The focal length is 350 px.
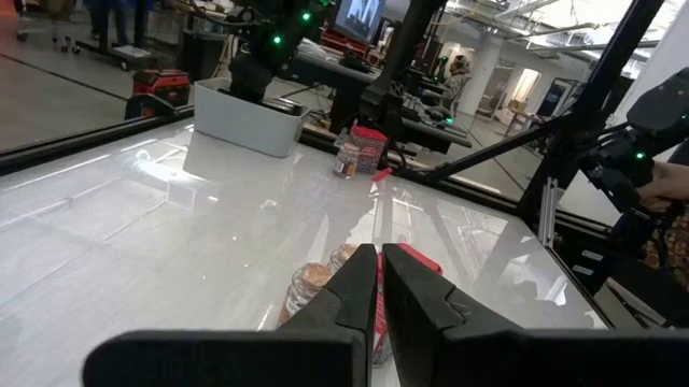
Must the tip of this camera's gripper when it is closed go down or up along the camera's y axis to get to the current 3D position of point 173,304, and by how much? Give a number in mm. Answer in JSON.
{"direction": "down", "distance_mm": 64}

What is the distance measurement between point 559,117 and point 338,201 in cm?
48.5

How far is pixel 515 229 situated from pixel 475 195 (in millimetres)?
112

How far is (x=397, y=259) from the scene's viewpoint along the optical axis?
0.092m

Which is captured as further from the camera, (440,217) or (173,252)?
(440,217)

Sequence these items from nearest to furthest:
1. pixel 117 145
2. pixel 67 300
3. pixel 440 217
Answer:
pixel 67 300 < pixel 117 145 < pixel 440 217

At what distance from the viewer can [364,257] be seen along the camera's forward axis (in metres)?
0.093

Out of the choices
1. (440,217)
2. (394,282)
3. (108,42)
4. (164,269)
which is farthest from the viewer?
(108,42)

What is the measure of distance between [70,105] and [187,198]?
2801mm

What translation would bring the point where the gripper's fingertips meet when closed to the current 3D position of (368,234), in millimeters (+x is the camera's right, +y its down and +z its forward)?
(19, 32, 363)

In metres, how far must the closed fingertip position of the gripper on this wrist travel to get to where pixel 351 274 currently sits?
0.030

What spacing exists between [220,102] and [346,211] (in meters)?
0.269

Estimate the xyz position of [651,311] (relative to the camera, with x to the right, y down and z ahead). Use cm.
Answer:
(233.4, 87.3, 264.4)

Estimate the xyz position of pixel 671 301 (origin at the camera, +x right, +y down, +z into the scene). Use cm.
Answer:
(240.2, 77.2, 256.0)

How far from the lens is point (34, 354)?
207 millimetres

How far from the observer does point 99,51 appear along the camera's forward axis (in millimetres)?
3471

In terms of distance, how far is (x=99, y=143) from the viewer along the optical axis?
0.453m

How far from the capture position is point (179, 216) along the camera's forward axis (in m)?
0.370

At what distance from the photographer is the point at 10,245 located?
0.269 meters

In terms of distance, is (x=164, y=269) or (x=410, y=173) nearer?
(x=164, y=269)

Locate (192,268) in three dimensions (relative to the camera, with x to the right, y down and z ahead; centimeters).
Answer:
(-13.9, 6.3, 31.0)

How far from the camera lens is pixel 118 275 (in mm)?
275

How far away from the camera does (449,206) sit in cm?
67.8

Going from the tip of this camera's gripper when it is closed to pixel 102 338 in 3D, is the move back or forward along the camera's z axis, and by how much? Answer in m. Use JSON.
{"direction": "forward", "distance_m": 0.118}

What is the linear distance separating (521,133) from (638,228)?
0.330 meters

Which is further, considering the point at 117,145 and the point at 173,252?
the point at 117,145

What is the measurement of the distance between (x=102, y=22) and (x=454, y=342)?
455.1 cm
